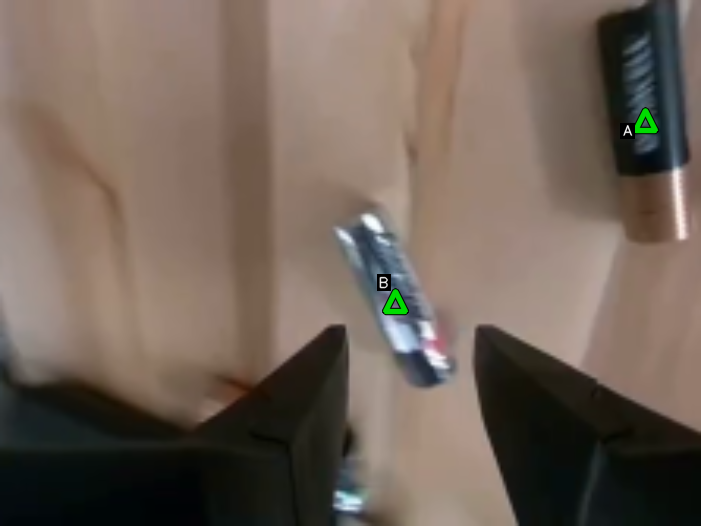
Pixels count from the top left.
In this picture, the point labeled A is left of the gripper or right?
right
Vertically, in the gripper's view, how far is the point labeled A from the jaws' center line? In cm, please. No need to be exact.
up: 5 cm
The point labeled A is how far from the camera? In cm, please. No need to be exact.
about 10 cm
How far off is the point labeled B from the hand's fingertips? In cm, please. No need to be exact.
about 2 cm
